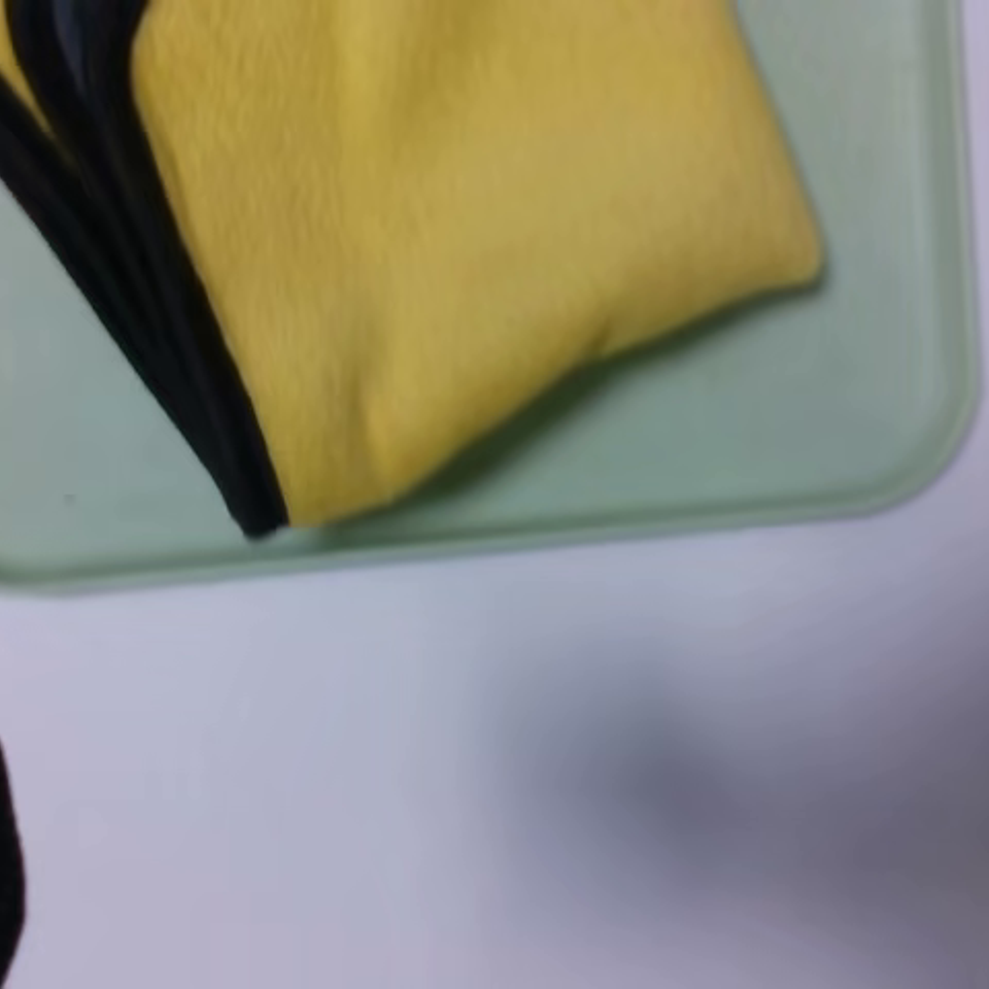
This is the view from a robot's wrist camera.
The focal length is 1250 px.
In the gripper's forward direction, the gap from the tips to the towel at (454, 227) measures 16.7 cm.
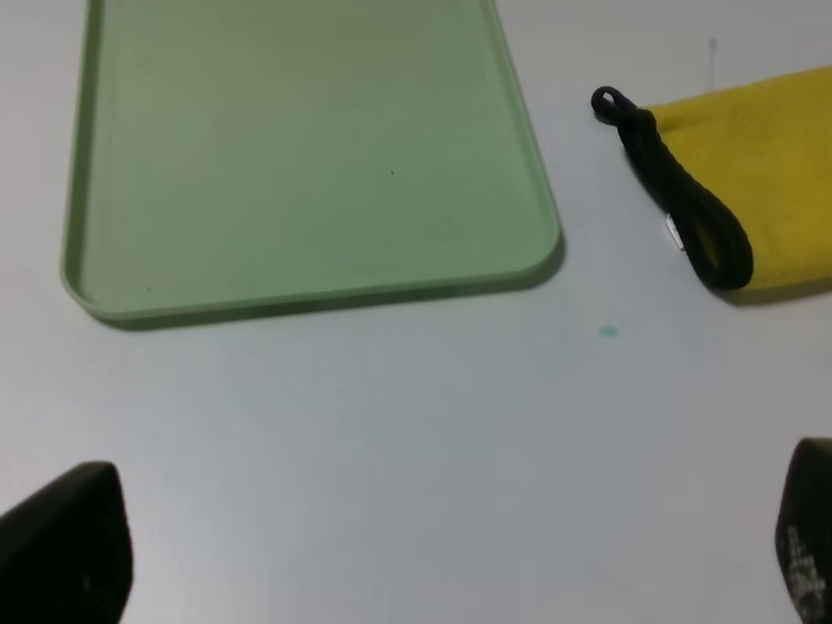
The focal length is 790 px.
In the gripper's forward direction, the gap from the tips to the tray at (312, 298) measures 28.3 cm.
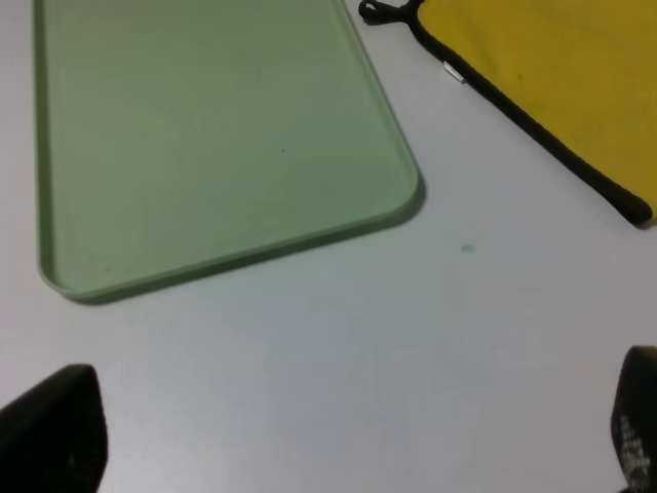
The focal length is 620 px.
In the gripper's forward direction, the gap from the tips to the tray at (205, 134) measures 37.8 cm.
